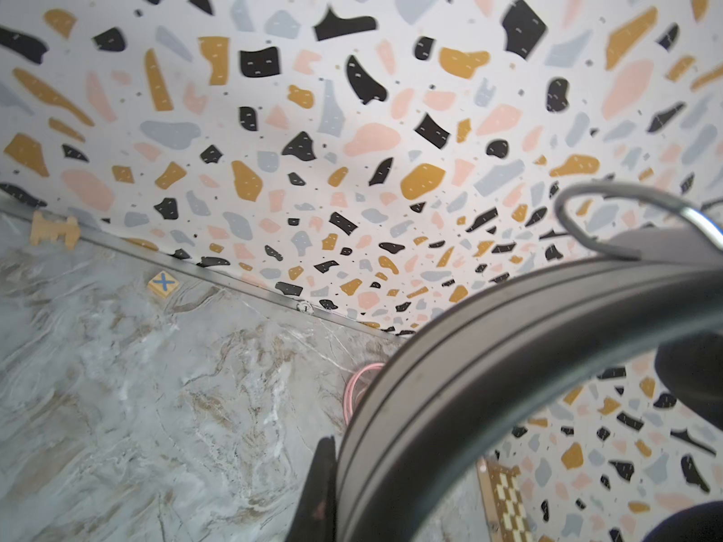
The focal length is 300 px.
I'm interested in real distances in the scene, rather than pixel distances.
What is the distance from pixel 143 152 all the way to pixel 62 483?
1.157 ft

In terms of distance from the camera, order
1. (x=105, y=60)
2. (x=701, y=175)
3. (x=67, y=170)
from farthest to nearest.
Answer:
(x=701, y=175), (x=67, y=170), (x=105, y=60)

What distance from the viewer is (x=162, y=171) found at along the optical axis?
399mm

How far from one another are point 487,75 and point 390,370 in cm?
40.0

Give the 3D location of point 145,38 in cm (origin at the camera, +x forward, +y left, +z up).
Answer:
(29.8, 21.0, 21.0)

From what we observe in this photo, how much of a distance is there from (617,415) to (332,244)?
29.46 inches

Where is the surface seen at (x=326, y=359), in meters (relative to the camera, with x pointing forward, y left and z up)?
(0.590, 0.071, -0.165)

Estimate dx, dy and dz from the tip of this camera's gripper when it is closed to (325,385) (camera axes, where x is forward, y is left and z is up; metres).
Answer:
(0.467, 0.064, -0.147)

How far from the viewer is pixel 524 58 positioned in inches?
14.22

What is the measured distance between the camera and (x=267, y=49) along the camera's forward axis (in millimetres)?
318

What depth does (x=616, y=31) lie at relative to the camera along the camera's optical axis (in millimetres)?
355

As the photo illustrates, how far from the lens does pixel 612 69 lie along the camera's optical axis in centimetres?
38.5

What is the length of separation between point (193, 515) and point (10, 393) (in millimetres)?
230

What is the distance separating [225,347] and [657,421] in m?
0.887

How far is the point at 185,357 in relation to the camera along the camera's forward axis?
42.6cm

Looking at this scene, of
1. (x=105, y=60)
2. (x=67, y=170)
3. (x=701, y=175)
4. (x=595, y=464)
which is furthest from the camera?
(x=595, y=464)

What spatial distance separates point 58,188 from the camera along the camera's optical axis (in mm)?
397

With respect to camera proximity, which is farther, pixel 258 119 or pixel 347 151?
pixel 347 151

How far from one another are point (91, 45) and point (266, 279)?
1.232 feet

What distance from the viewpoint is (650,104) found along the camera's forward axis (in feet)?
1.390

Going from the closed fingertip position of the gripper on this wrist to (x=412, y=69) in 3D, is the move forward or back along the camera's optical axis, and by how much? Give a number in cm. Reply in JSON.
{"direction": "forward", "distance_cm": 26.1}

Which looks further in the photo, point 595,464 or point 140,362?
point 595,464

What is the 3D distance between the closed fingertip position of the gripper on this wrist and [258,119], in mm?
376

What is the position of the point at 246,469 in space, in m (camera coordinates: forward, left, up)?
(0.403, 0.160, -0.256)

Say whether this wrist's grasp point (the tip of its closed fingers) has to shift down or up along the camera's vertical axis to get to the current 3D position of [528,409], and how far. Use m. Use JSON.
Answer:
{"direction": "up", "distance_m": 0.033}

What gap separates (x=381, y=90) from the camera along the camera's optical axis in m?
0.364
